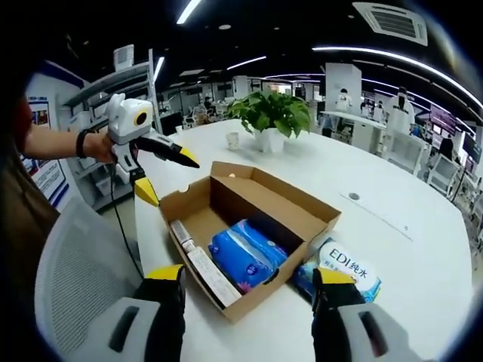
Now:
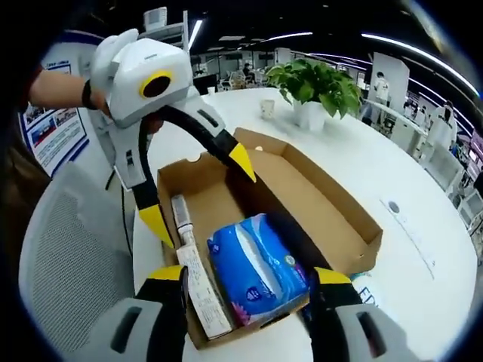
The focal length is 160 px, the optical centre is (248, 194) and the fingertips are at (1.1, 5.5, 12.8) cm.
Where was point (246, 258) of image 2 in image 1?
[241, 248]
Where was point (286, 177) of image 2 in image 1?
[257, 193]
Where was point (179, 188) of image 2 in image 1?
[175, 215]
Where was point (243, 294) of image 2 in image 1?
[244, 272]
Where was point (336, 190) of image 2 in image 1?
[298, 194]
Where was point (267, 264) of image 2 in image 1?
[256, 249]
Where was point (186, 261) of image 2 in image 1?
[196, 258]
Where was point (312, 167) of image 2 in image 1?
[277, 182]
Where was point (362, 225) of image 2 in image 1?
[323, 212]
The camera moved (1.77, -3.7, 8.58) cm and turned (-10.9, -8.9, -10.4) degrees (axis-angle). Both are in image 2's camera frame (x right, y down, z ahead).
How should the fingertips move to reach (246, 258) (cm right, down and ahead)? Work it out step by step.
In image 1: (241, 248)
Lens distortion: small
With the camera's turn undone = (241, 248) rotated by (10.9, 8.9, 10.4) degrees = (259, 216)
Shift in y = 216 - 258 = -42 px
Pixels from centre = 216 - 194 = 22 px
Depth = (focal length × move down - pixels from centre × move ahead) / shift = (160 × (-3.7) - 22 × 8.58) / (-42) = (-592 - 188.76) / (-42) = -780.76 / (-42) = 18.6 cm
Right of the camera ≈ -0.2 cm
Down from the camera ≈ 7.9 cm
From the fingertips = (right, down, depth) - fingertips = (-0.2, 7.9, 18.6) - (1.1, 5.5, 12.8) = (-1.3, 2.4, 5.8) cm
Between the fingers? no
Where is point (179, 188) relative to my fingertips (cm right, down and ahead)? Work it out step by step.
In image 1: (175, 215)
Lens distortion: too large to triangulate
Depth ≈ 30.8 cm
Right of the camera ≈ -14.3 cm
Down from the camera ≈ -1.2 cm
From the fingertips = (right, down, depth) - fingertips = (-14.3, -1.2, 30.8) - (1.1, 5.5, 12.8) = (-15.4, -6.7, 18.0) cm
Between the fingers? no
